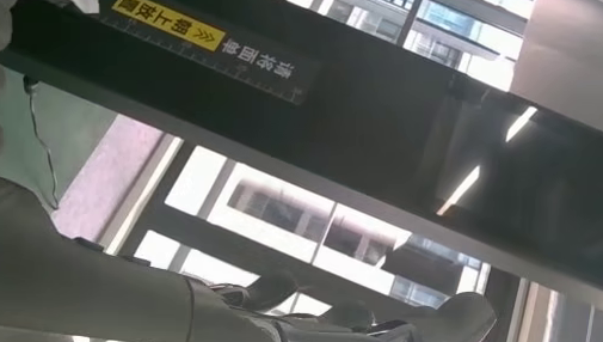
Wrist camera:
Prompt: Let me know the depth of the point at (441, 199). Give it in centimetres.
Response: ~38.6 cm.

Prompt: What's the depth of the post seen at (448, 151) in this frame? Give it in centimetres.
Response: ~40.0 cm.

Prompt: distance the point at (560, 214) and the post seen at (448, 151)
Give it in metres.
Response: ~0.103 m.

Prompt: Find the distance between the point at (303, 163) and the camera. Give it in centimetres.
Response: ~38.8 cm.

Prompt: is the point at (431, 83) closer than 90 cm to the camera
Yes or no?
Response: Yes.

